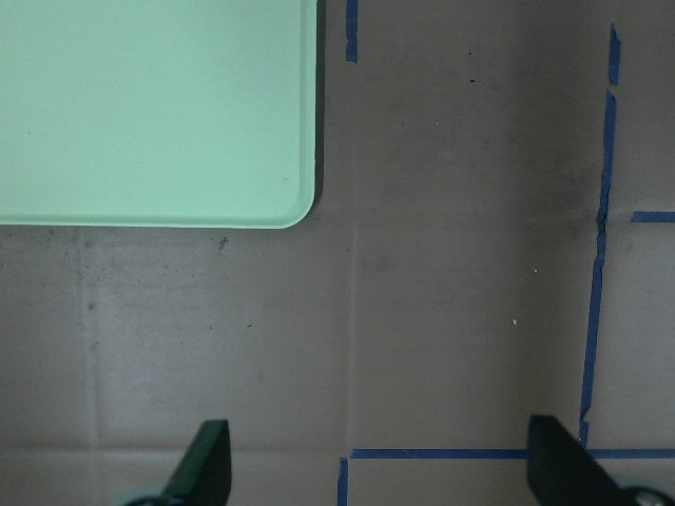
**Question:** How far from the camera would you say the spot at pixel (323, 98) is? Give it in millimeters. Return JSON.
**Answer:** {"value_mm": 432}

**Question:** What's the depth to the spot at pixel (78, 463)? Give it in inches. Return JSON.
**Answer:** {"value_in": 18.8}

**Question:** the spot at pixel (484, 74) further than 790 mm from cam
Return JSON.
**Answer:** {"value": false}

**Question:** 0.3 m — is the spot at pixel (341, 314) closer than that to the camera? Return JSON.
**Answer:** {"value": false}

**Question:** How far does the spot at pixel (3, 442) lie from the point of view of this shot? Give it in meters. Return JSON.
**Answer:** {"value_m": 0.472}

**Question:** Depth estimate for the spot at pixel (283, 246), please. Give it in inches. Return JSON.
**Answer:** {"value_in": 17.7}

